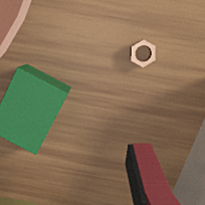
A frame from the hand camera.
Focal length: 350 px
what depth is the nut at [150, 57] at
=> Approximately 19.4 cm.
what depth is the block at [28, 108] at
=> Approximately 17.7 cm.
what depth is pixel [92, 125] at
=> Approximately 20.6 cm.
